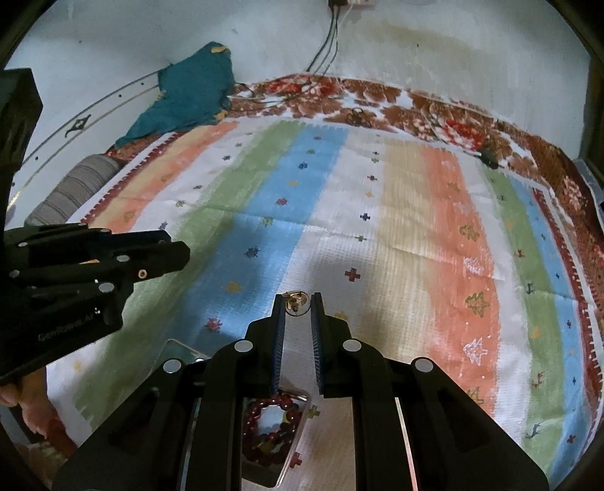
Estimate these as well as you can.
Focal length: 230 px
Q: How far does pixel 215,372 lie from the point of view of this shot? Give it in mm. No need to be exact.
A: About 63 mm.
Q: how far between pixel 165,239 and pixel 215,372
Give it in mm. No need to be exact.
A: About 110 mm.
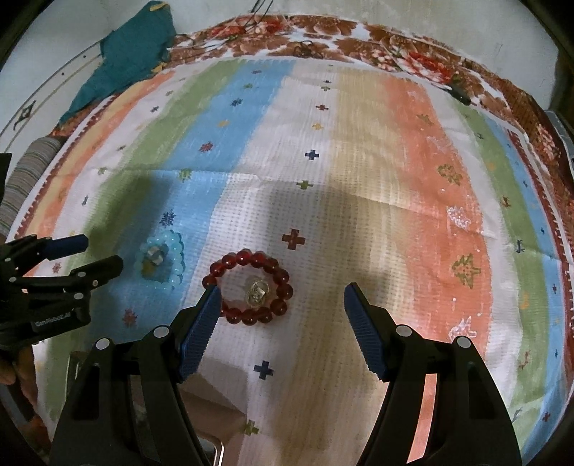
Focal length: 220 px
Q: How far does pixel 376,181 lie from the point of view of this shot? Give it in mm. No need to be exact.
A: About 223 mm.
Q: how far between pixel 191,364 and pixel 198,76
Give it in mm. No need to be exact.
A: About 553 mm.
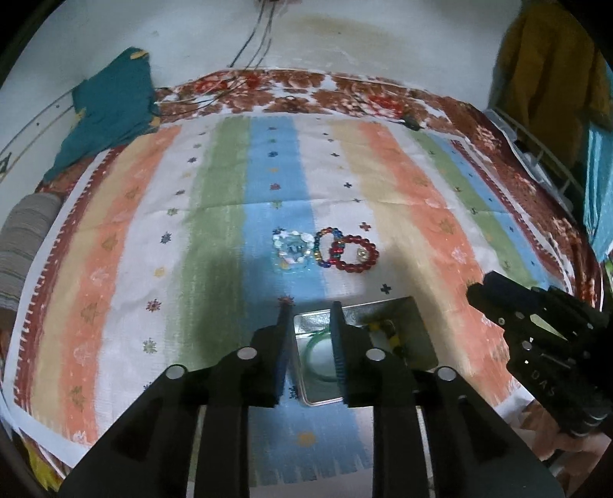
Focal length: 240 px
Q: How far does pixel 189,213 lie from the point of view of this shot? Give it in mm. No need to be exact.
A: About 364 mm.
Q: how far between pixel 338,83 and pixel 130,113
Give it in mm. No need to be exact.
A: About 778 mm.
